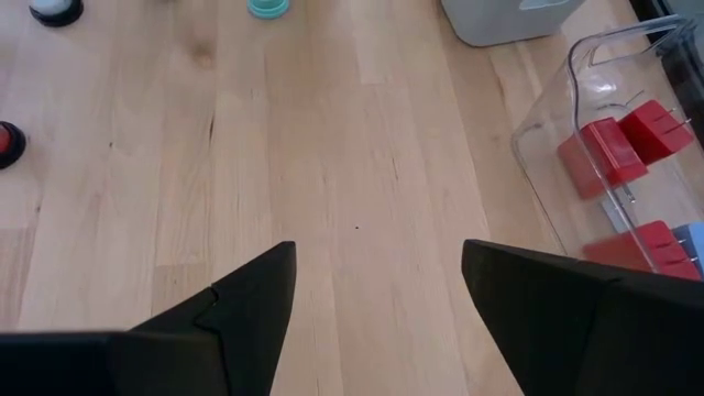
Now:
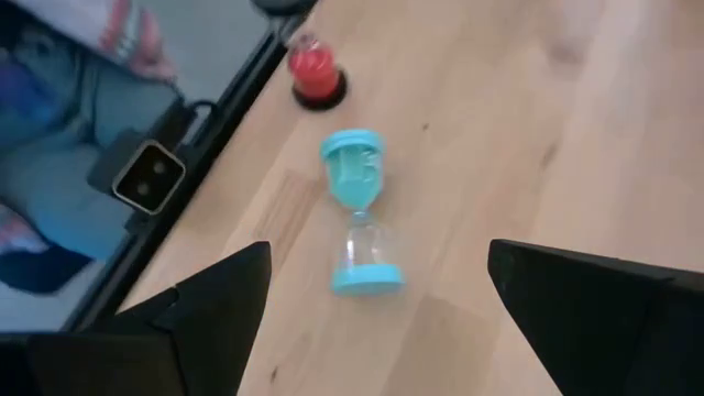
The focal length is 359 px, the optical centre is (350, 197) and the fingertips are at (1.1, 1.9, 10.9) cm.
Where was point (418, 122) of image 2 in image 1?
[104, 142]
